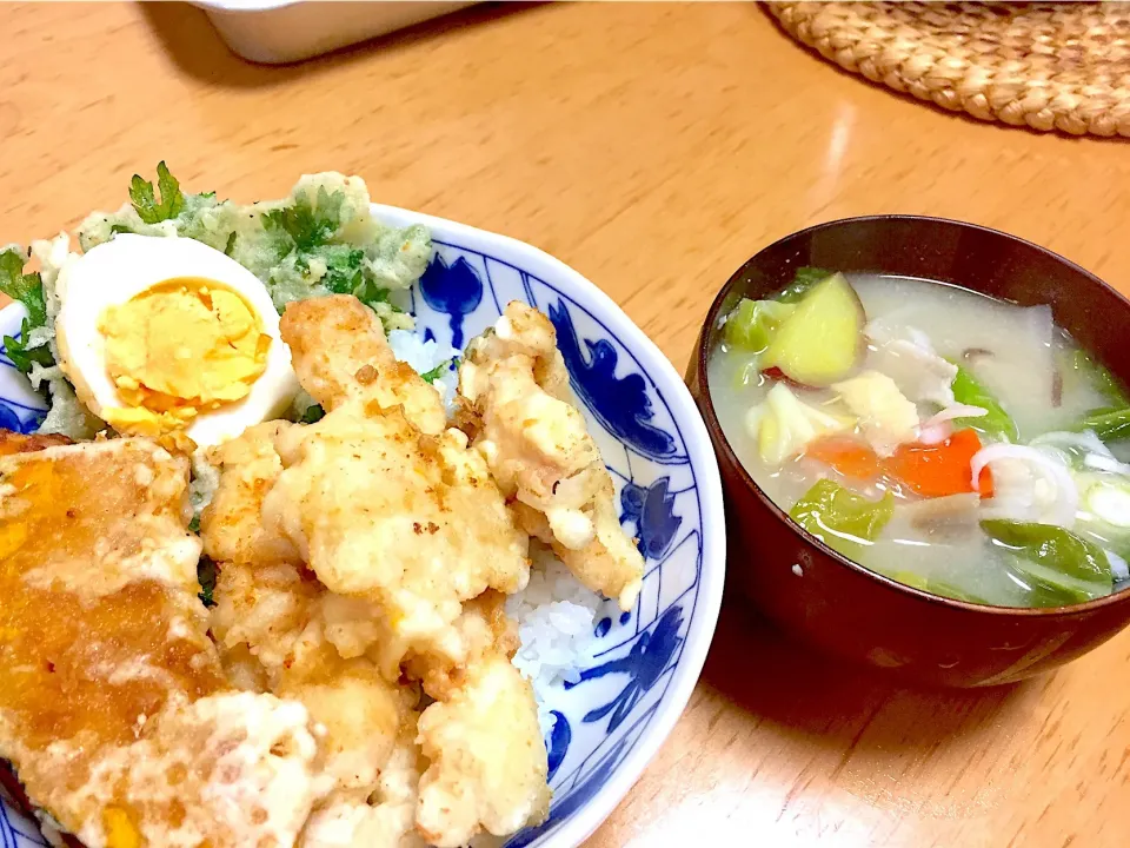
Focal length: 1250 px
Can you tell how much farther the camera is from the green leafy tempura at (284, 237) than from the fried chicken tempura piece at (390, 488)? 6.7 cm.
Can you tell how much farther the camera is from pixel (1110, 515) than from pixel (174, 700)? 4.1 cm.
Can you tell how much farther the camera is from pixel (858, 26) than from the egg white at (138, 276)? 11.5 cm.
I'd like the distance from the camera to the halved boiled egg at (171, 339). 25.1 cm.
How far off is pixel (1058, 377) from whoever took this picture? 26.0 cm.
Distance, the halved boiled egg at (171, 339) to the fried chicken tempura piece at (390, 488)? 7.1 cm.
